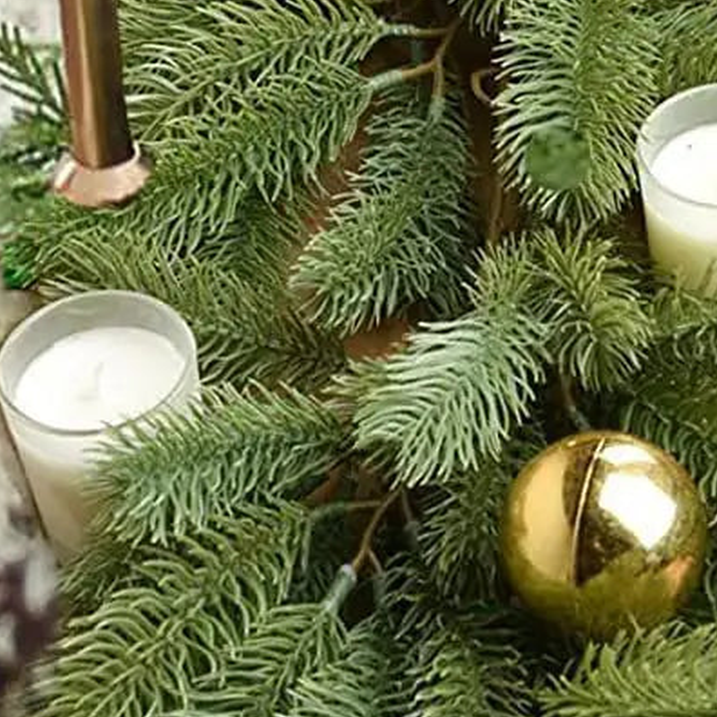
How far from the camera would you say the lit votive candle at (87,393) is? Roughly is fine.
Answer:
about 1.2 meters
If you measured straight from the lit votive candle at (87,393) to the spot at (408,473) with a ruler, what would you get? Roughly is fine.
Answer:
about 0.1 meters
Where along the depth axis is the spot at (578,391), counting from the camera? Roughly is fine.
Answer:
about 1.2 meters
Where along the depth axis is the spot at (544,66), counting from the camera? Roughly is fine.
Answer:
about 1.3 meters
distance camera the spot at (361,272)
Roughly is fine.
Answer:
about 1.2 meters
